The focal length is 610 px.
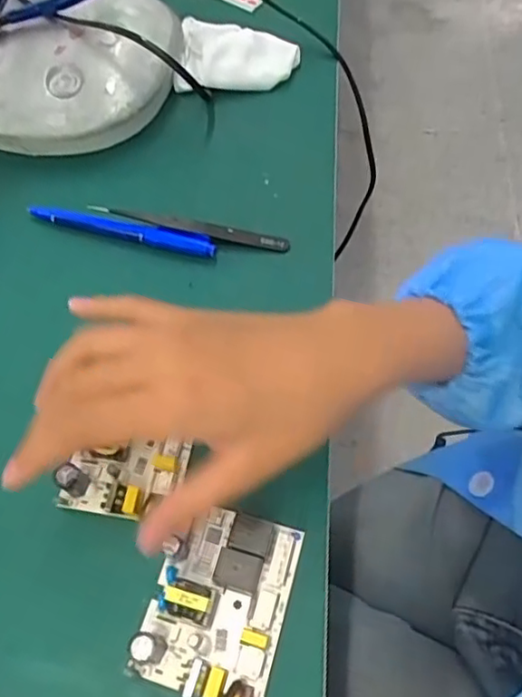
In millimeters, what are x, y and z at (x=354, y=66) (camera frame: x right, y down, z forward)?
(227, -682, 1437)

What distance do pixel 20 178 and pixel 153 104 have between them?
111 millimetres

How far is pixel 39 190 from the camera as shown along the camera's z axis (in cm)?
43.2

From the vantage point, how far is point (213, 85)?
1.489ft

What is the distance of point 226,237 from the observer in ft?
1.275

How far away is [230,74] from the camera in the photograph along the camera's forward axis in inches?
17.64

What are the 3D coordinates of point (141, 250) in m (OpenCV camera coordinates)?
(-0.077, -0.063, 0.389)

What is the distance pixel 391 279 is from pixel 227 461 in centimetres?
101.3

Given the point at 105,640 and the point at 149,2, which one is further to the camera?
the point at 149,2

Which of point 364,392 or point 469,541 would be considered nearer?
point 364,392

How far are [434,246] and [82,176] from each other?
979 millimetres

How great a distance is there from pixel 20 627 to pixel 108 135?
31.5 centimetres

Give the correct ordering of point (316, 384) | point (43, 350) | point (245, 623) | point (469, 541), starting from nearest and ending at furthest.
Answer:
1. point (316, 384)
2. point (245, 623)
3. point (43, 350)
4. point (469, 541)

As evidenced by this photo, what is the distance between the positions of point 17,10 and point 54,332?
0.248 meters

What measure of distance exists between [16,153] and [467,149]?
1.205 m

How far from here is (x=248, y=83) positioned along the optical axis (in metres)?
0.457

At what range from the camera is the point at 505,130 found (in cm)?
140.6

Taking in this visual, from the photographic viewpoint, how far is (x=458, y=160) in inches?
54.17

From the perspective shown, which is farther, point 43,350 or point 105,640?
point 43,350

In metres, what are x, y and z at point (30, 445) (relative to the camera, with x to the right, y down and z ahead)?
(-0.094, 0.039, 0.250)

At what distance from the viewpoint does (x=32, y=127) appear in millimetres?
412

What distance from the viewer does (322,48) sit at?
0.470m

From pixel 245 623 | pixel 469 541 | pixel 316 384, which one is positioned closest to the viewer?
pixel 316 384
